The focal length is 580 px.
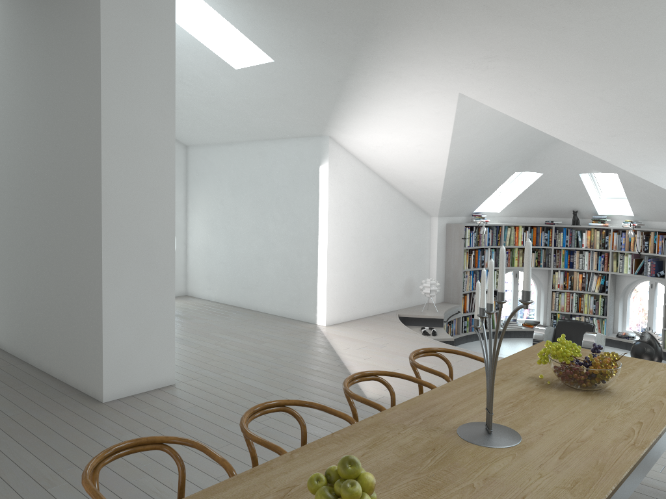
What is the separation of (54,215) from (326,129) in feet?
11.7

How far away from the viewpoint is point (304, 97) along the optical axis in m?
6.92

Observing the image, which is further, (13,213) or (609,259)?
(609,259)

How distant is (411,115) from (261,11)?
2.08 meters

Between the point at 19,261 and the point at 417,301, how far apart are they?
598 cm

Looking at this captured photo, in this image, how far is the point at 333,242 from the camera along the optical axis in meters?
7.98

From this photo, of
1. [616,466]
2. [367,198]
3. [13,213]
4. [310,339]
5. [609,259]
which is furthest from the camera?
[609,259]

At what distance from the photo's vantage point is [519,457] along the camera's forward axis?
7.32ft

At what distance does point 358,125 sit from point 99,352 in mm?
4028

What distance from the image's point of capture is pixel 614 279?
1001 cm

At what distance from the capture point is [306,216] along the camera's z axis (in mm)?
8144

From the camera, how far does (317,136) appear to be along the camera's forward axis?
794 cm

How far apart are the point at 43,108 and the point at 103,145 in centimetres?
124

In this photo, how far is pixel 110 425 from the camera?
4.43 m

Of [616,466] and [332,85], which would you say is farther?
[332,85]

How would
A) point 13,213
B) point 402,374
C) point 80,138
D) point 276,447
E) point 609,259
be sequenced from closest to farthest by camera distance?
1. point 276,447
2. point 402,374
3. point 80,138
4. point 13,213
5. point 609,259

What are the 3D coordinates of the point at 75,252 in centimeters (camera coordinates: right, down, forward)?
(-231, 18, 517)

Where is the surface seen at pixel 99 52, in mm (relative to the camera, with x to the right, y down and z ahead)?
(-1917, -1481, 4741)

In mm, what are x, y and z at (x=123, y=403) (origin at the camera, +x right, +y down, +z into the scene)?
(-1783, 1459, 4917)

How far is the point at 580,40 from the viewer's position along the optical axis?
4.57 metres

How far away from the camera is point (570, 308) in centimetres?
1023

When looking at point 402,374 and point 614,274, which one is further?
point 614,274

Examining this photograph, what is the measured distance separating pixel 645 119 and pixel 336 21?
2.99 meters
